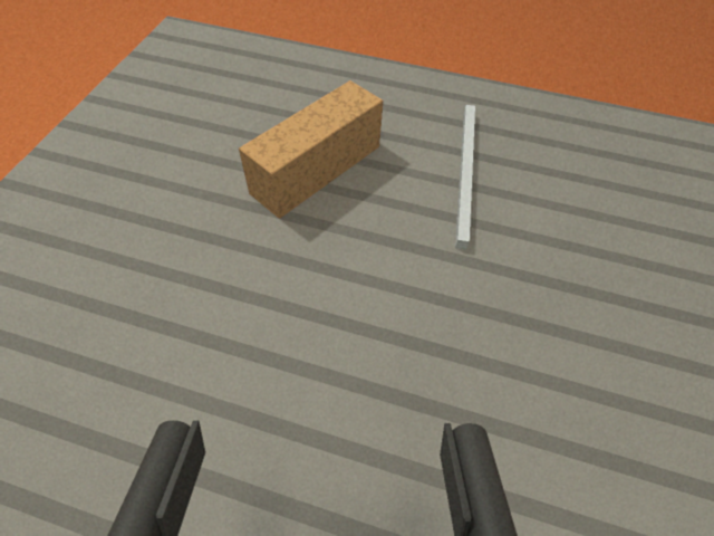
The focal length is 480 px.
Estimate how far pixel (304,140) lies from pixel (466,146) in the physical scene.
15.9 cm.
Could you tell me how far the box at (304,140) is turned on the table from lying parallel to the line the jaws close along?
47°.
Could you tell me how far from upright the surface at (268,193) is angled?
0°.
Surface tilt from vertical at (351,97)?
90°.
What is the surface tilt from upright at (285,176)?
0°.
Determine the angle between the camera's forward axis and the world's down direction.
34°.
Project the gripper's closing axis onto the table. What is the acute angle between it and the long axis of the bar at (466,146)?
81°.
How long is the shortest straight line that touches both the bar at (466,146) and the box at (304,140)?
7.8 cm.
